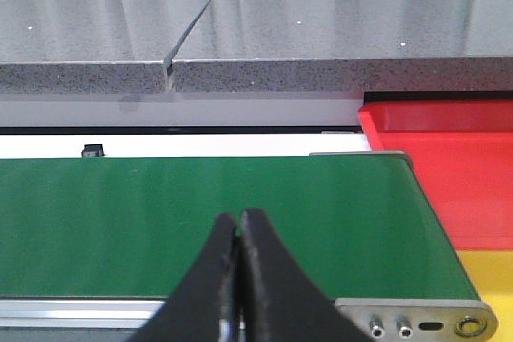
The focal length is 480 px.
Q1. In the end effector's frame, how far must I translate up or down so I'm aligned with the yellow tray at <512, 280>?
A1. 14.9 centimetres down

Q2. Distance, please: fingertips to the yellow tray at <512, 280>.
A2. about 29.5 centimetres

